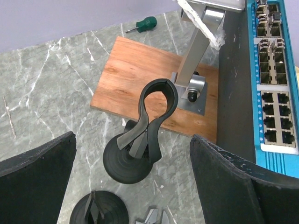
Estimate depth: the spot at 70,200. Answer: around 38.3 cm
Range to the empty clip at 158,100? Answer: around 49.8 cm
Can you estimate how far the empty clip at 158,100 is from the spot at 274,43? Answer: around 29.7 cm
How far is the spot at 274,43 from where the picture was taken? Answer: around 23.0 cm
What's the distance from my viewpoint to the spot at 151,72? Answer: around 52.5 cm
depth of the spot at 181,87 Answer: around 50.5 cm
